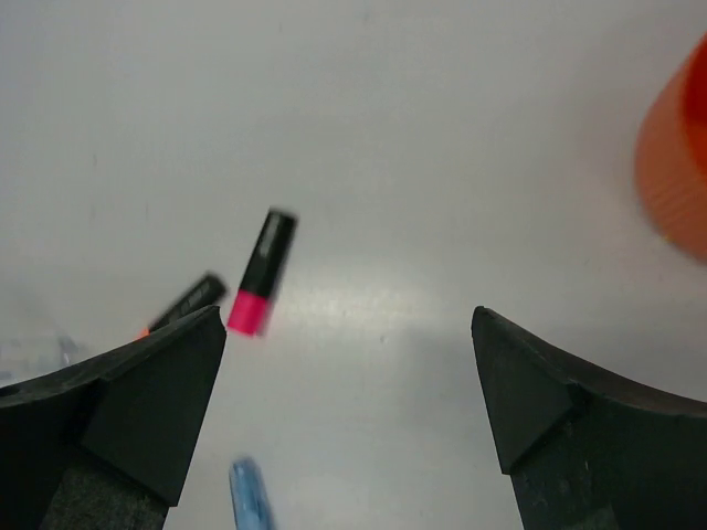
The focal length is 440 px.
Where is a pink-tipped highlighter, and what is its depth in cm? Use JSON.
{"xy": [251, 306], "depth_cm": 34.1}
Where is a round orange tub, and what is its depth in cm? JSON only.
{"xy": [671, 151], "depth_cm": 23.0}
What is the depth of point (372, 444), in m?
0.319
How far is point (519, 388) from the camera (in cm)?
10.4
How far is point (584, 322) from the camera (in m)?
0.293
